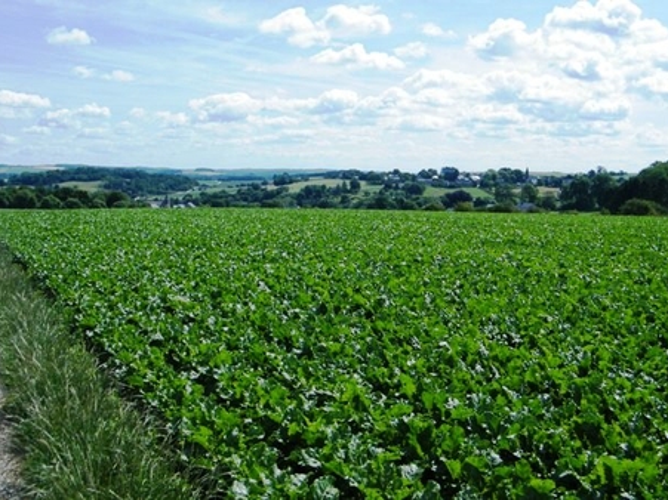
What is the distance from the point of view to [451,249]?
21.3 meters

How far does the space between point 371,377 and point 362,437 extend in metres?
1.64

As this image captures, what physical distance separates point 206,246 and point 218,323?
13127 mm

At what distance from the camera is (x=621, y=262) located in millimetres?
18343

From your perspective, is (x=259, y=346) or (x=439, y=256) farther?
(x=439, y=256)

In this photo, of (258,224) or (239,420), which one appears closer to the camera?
(239,420)

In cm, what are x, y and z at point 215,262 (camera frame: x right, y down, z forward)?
(-304, 32, 1773)

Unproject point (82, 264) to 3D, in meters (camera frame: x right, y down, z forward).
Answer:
(-6.40, 0.36, 17.63)

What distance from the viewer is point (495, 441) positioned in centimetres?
540

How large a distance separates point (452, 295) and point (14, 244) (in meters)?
19.5

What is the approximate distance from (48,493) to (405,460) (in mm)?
2993

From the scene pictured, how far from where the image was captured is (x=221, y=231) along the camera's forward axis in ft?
97.5

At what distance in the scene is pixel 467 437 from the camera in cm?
569

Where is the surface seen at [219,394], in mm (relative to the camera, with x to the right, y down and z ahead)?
(-1156, 1465, 6999)

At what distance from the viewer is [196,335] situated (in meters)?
9.31

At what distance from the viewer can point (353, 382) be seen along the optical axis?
268 inches

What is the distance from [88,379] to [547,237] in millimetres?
21342

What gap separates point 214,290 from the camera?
13255 mm

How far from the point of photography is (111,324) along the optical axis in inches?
413

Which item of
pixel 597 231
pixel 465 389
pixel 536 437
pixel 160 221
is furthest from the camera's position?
pixel 160 221

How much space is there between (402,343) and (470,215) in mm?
43279

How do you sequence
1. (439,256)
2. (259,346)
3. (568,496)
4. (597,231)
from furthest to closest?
1. (597,231)
2. (439,256)
3. (259,346)
4. (568,496)

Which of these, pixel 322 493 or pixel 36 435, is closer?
pixel 322 493
